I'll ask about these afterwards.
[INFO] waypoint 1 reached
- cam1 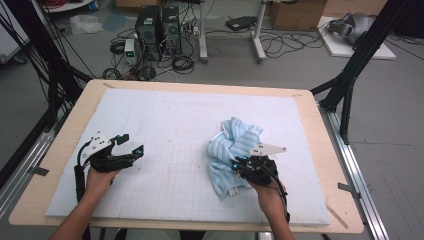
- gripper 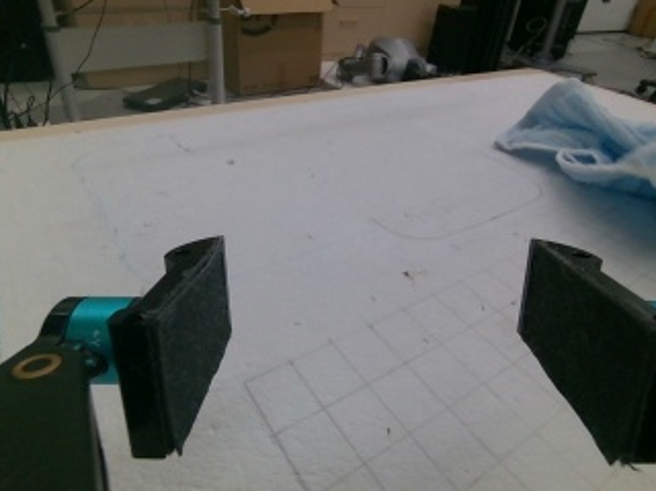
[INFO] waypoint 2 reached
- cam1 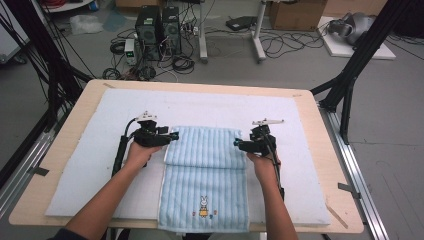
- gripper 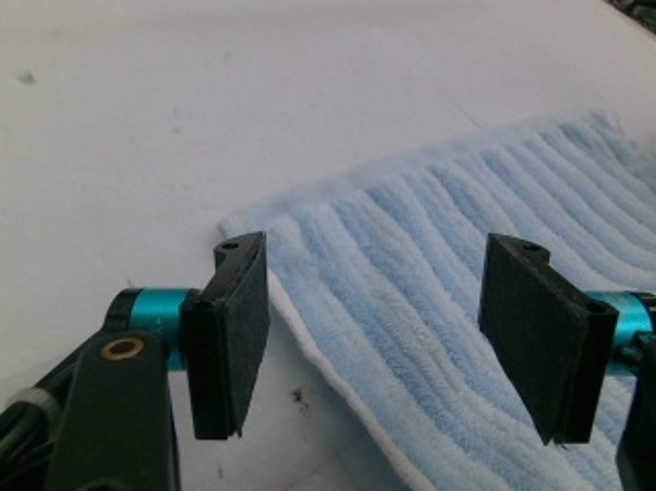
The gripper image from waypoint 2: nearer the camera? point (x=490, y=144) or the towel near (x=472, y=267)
The towel near (x=472, y=267)
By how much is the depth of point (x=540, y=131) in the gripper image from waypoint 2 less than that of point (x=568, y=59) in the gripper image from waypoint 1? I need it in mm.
3034 mm
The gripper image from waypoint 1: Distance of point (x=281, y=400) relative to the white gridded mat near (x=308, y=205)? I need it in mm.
138 mm
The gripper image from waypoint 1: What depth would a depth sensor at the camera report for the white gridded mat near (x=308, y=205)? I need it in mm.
272 mm
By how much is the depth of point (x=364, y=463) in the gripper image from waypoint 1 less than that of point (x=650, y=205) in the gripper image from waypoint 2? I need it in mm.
92 mm
